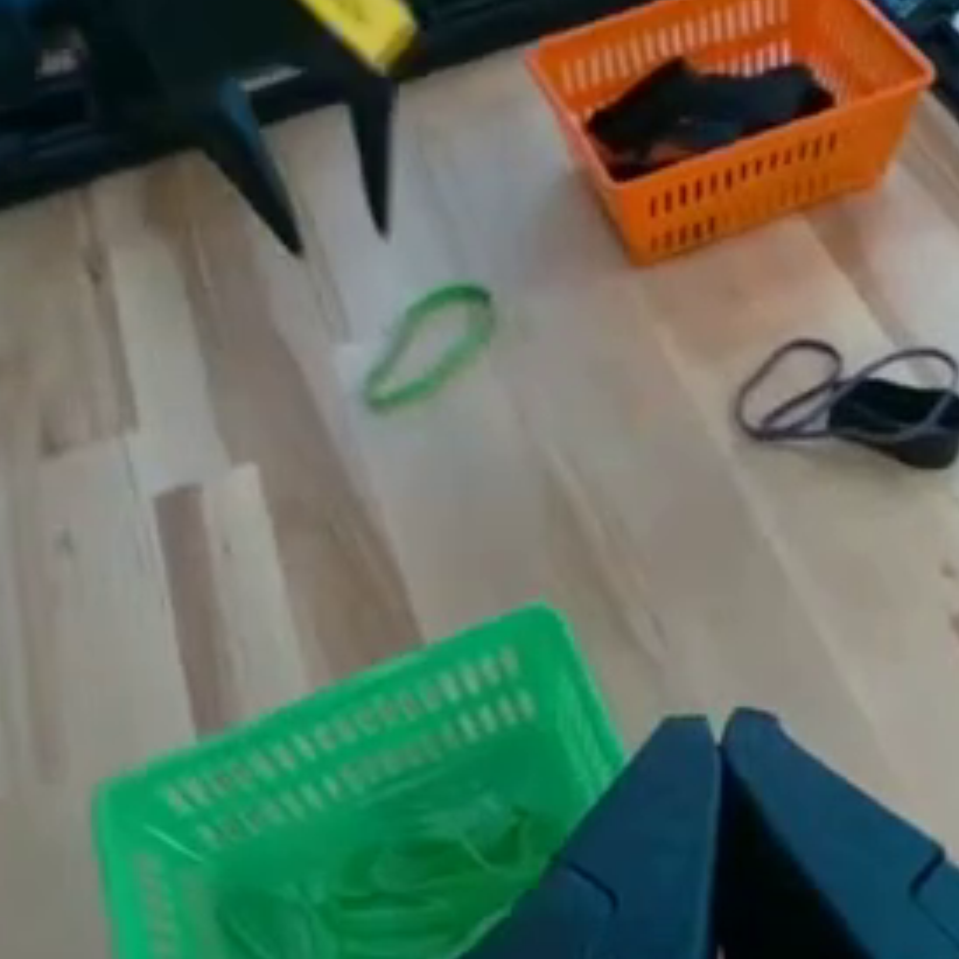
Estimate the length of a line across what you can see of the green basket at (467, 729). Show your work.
Physical span ≈ 15.1 cm
Opposite edges: (115, 950), (614, 736)
Span in the image = √((614 - 115)² + (950 - 736)²) = 543 px
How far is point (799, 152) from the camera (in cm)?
48.2
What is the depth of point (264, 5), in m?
0.285
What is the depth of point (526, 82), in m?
0.593
